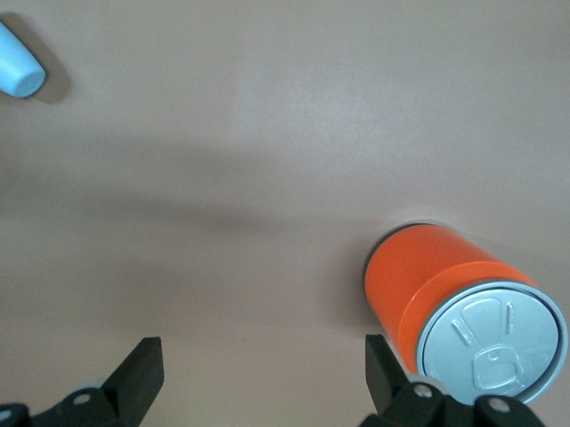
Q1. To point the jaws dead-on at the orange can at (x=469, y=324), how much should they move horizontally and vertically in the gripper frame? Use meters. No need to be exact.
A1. right 0.21 meters and down 0.08 meters

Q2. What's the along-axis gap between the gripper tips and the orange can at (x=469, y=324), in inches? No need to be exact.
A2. around 7 inches

